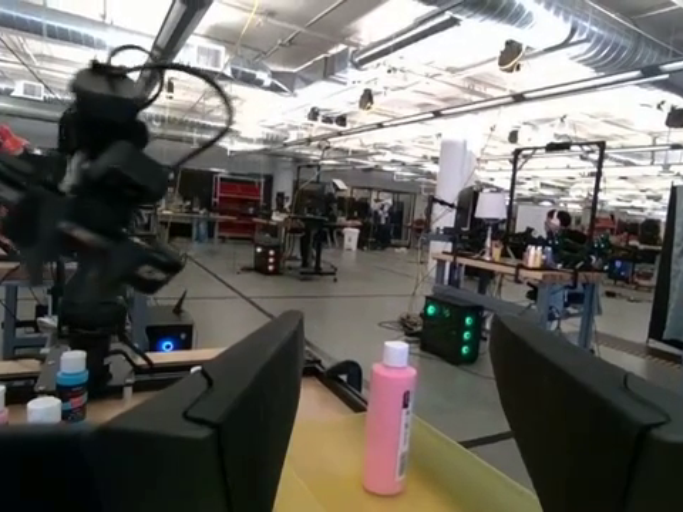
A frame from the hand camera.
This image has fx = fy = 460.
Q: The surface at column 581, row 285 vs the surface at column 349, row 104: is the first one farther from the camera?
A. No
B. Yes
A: A
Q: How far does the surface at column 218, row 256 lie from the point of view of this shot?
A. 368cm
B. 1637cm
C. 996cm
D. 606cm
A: D
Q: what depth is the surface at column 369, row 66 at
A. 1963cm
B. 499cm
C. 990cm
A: B
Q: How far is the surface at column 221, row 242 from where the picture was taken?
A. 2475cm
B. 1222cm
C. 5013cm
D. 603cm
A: D
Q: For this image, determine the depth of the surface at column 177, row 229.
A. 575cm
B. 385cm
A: A
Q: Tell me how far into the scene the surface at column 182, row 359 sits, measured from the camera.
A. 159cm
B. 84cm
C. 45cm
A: B
